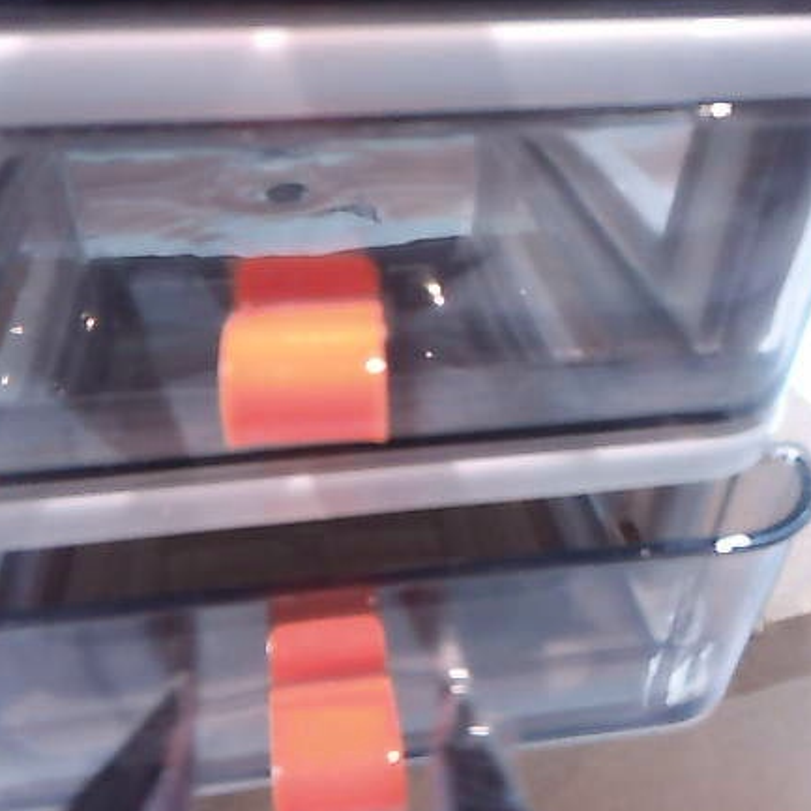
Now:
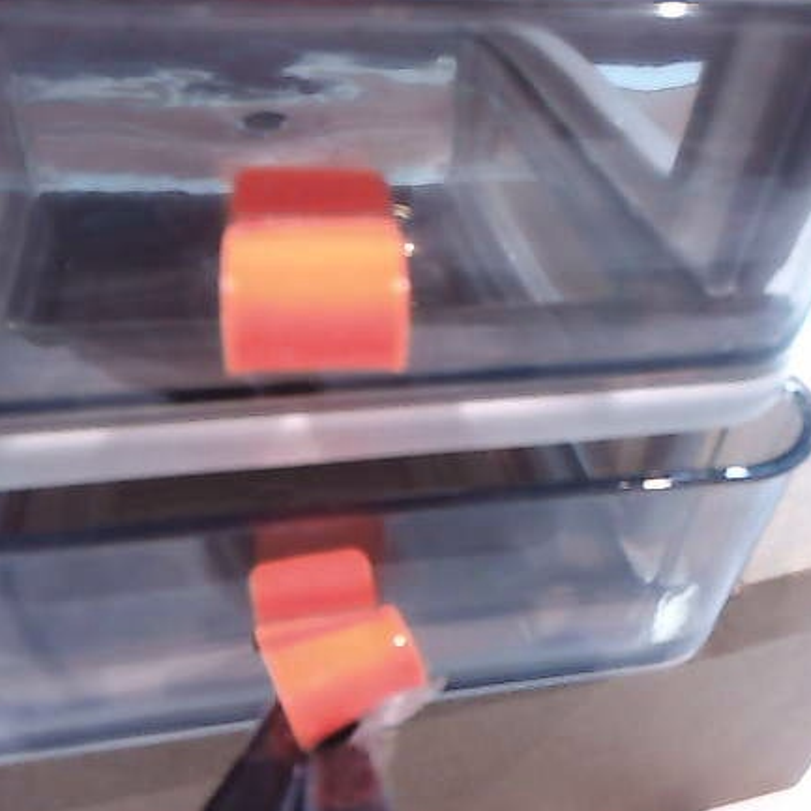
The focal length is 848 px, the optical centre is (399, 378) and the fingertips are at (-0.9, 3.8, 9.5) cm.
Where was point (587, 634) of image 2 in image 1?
[602, 694]
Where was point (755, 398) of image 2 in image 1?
[744, 452]
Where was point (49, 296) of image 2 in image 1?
[97, 354]
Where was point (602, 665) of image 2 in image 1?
[618, 726]
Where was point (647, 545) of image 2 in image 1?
[659, 605]
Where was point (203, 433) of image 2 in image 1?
[219, 494]
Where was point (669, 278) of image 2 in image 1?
[658, 338]
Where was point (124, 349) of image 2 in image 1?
[150, 417]
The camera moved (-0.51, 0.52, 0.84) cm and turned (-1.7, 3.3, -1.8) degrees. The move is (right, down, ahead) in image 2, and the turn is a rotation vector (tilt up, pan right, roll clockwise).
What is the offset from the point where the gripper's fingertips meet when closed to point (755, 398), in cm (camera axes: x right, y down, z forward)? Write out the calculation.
In image 1: (744, 452)
Lens distortion: small
Corrected for the turn = (744, 452) rotated by (1.7, -3.3, 1.8) degrees = (686, 435)
Disparity in x = 686 − 755 = -69 px
Pixels from centre = 686 − 399 = 287 px
Depth = (focal length × move right − pixels from centre × move ahead) ÷ disparity = (848 × (-0.51) − 287 × 0.84) ÷ (-69) = (-432.48 − 241.08) ÷ (-69) = -673.56 ÷ (-69) = 9.8 cm
Right of the camera = (x − centre x) × depth ÷ focal length = (755 − 399) × 9.8 ÷ 848 = 4.1 cm
Down from the camera = (y − centre y) × depth ÷ focal length = (398 − 378) × 9.8 ÷ 848 = 0.2 cm
From the fingertips = (right, down, depth) − fingertips = (4.1, 0.2, 9.8) − (-0.9, 3.8, 9.5) = (5.0, -3.6, 0.3) cm
If I closed now, would that point be between the fingertips? no
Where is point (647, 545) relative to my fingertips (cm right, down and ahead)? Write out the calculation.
In image 1: (659, 605)
Lens distortion: small
Corrected for the turn = (659, 605) rotated by (1.7, -3.3, 1.8) degrees = (598, 582)
Disparity in x = 598 − 647 = -49 px
Pixels from centre = 598 − 399 = 199 px
Depth = (focal length × move right − pixels from centre × move ahead) ÷ disparity = (848 × (-0.51) − 199 × 0.84) ÷ (-49) = (-432.48 − 167.16) ÷ (-49) = -599.64 ÷ (-49) = 12.2 cm
Right of the camera = (x − centre x) × depth ÷ focal length = (647 − 399) × 12.2 ÷ 848 = 3.6 cm
Down from the camera = (y − centre y) × depth ÷ focal length = (545 − 378) × 12.2 ÷ 848 = 2.4 cm
From the fingertips = (right, down, depth) − fingertips = (3.6, 2.4, 12.2) − (-0.9, 3.8, 9.5) = (4.5, -1.4, 2.7) cm
If I closed now, would that point be between the fingertips? no
